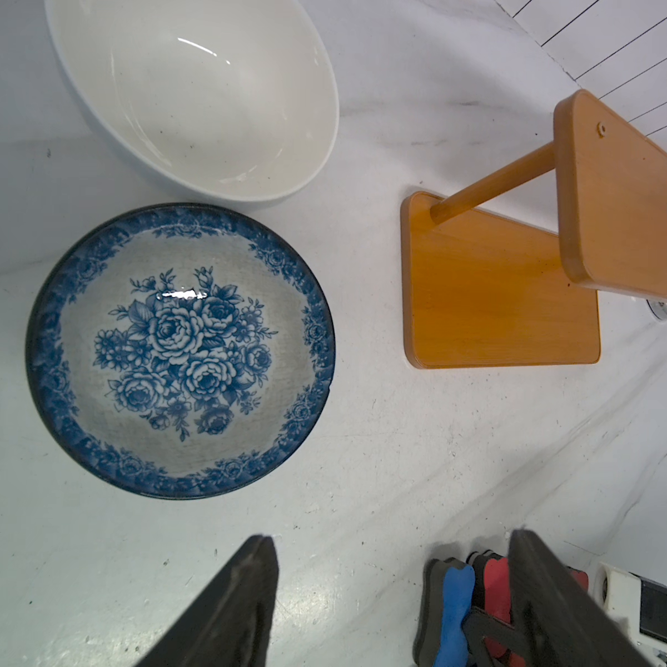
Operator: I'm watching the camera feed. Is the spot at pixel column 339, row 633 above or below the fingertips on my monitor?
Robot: In the image, the spot at pixel column 339, row 633 is below the fingertips.
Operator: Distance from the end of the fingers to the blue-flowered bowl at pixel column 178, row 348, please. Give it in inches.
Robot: The straight-line distance between the gripper tips and the blue-flowered bowl at pixel column 178, row 348 is 6.0 inches.
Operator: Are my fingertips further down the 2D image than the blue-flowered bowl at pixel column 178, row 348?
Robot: Yes.
